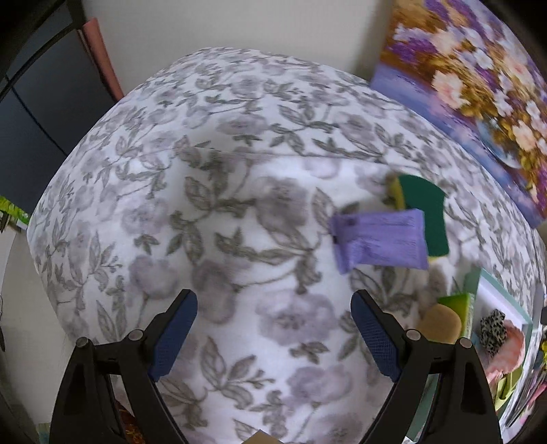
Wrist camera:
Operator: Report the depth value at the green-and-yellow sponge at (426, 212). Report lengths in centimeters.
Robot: about 19.2 cm
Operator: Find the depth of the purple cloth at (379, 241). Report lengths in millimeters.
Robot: about 174 mm
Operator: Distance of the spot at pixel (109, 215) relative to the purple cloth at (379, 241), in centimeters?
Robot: about 32.8 cm
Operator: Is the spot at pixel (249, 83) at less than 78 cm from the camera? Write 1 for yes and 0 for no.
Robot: 1
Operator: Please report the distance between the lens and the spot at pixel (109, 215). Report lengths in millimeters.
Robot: about 225 mm
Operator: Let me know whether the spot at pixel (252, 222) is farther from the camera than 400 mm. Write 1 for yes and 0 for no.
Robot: 0
